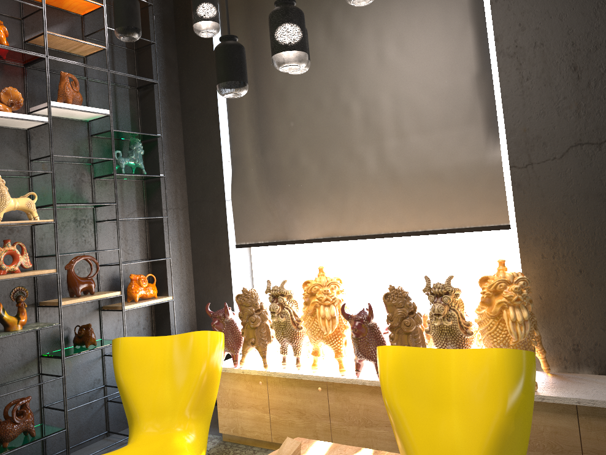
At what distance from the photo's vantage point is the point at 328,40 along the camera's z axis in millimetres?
3924

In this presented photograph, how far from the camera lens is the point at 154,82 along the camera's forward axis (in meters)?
4.47

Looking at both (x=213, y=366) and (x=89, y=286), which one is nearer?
(x=213, y=366)

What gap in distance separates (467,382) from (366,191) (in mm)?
1825

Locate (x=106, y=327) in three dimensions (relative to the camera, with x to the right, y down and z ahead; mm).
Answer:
(-1505, 761, 4227)

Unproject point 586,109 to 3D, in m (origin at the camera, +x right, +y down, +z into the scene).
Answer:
(1.51, -0.63, 2.85)

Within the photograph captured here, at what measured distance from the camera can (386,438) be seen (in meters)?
3.16

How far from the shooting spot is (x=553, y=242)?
9.78ft

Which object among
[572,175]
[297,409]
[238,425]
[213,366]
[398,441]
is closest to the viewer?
[398,441]

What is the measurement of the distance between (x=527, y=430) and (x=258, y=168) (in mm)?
2803

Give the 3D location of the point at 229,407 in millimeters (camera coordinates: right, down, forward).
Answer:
(-498, 1216, 3795)

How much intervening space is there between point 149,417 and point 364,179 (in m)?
2.02

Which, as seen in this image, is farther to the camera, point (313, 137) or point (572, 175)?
point (313, 137)

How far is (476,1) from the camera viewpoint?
3.35 m

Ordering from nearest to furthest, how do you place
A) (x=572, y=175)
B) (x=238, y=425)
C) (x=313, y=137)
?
(x=572, y=175) < (x=238, y=425) < (x=313, y=137)

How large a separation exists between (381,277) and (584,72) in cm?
198

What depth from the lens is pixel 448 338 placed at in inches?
116

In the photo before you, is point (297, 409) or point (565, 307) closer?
point (565, 307)

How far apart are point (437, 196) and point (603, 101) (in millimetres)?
1111

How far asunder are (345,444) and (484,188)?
1.76 meters

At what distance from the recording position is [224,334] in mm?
3710

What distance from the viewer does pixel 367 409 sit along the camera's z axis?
127 inches

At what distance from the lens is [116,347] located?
10.4 ft
